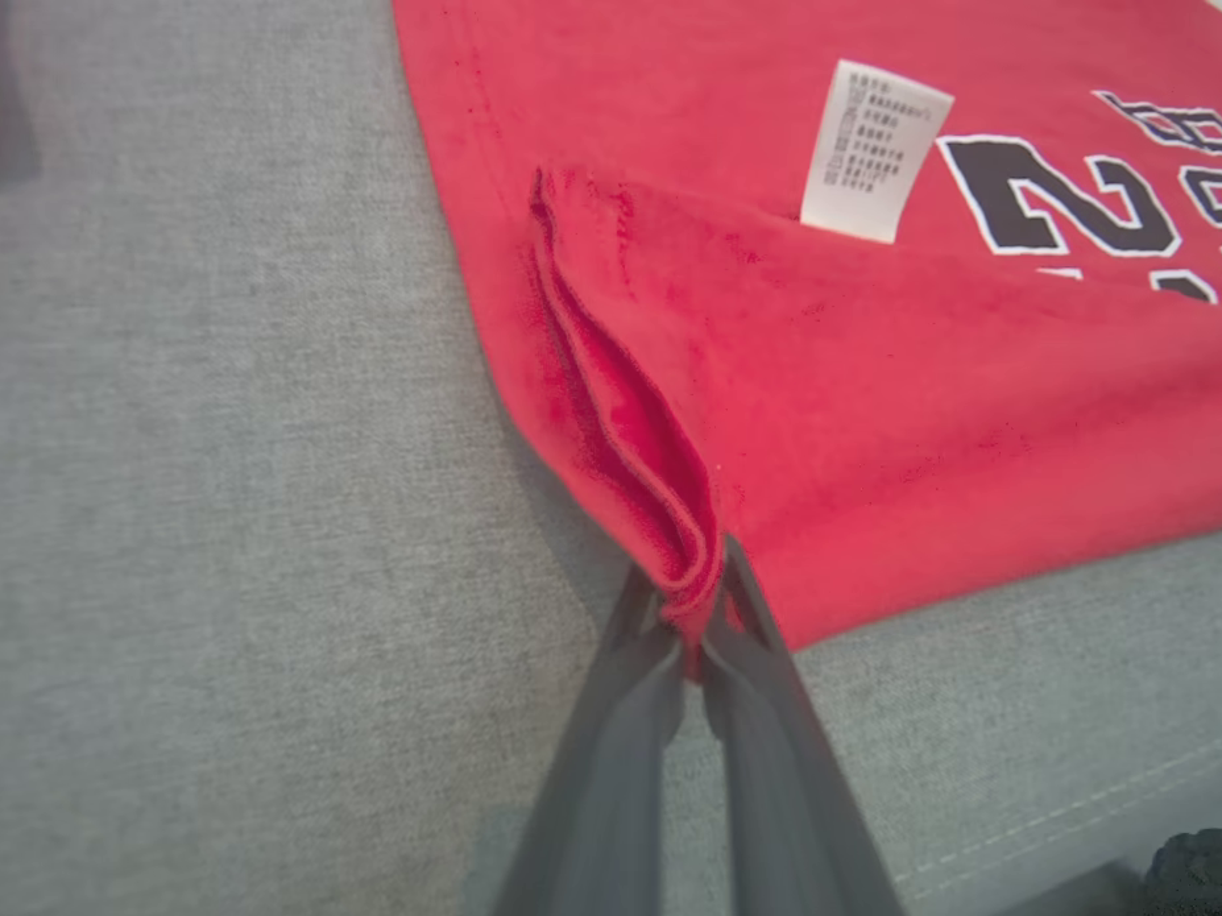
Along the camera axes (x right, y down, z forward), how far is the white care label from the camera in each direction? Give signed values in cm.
[3.5, -7.6, 12.7]
